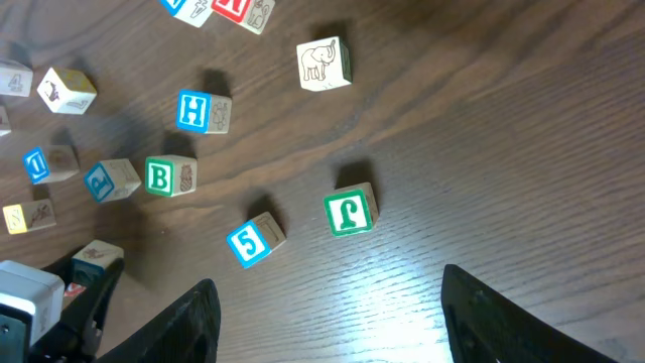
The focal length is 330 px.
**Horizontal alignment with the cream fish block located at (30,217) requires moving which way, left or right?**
left

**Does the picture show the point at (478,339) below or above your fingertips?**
below

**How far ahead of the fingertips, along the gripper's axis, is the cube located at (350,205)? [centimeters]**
12.8cm

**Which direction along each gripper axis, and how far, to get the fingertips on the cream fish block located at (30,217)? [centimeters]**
30.8cm left / 10.8cm down / 22.3cm forward

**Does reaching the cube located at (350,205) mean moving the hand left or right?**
right

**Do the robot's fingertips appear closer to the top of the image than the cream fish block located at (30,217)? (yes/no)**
no

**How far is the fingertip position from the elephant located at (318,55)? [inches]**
6.8in

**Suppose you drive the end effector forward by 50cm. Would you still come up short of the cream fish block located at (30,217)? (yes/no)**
no

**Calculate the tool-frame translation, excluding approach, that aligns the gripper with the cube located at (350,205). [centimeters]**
2.1cm right / 3.9cm down

